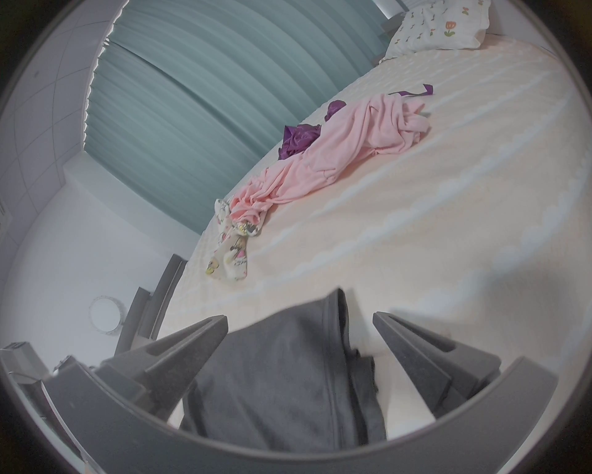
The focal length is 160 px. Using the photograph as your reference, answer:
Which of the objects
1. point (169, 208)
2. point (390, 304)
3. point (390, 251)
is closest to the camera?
point (390, 304)

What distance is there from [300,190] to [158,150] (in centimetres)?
206.1

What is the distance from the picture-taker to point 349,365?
84 mm

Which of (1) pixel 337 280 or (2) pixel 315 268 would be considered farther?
(2) pixel 315 268

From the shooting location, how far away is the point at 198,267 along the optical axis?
61.0 centimetres

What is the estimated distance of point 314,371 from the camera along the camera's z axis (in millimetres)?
90

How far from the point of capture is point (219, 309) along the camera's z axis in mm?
280

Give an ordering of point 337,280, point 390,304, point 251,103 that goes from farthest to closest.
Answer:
point 251,103 → point 337,280 → point 390,304

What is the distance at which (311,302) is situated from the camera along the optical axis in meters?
0.148

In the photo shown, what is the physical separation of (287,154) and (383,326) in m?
0.363

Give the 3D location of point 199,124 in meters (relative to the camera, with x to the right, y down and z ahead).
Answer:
(-0.901, -1.046, 1.161)

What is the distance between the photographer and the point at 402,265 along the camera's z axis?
10.8 cm

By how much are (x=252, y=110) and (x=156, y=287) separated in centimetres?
225.5

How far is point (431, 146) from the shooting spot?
135mm

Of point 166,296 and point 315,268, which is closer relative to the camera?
point 315,268

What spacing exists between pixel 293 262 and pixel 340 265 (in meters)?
0.070

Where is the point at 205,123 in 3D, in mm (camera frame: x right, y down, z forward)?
(-828, -1044, 1158)

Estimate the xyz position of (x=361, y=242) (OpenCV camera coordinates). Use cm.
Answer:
(6.2, 0.5, 14.7)

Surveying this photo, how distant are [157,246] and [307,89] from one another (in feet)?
8.242

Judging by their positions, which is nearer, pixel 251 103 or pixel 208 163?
pixel 251 103

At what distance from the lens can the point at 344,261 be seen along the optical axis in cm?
14.9

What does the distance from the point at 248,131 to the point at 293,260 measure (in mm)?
1484

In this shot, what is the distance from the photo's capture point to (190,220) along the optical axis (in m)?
2.114
